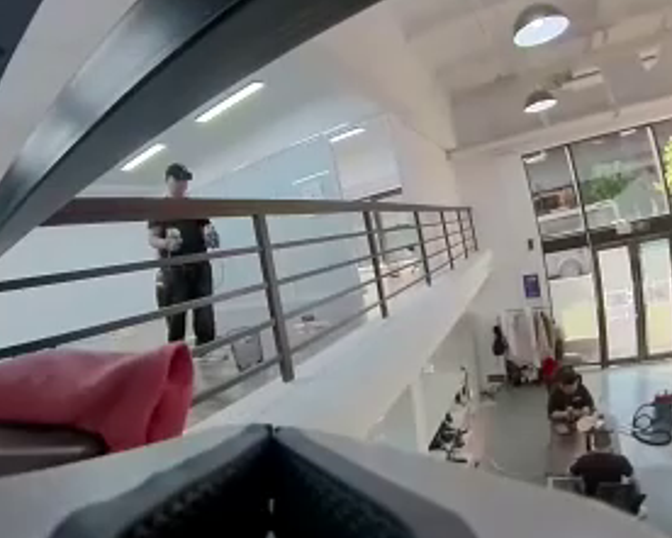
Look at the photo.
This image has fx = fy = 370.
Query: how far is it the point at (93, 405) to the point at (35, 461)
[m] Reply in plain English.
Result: roughly 0.04 m
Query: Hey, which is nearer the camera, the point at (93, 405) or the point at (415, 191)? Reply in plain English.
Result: That would be the point at (93, 405).
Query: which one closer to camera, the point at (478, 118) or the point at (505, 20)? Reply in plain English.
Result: The point at (505, 20).
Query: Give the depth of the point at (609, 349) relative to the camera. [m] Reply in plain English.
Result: 6.17 m or so.
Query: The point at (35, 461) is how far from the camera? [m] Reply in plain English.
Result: 0.12 m from the camera.
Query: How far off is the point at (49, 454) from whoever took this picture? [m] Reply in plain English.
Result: Roughly 0.12 m.
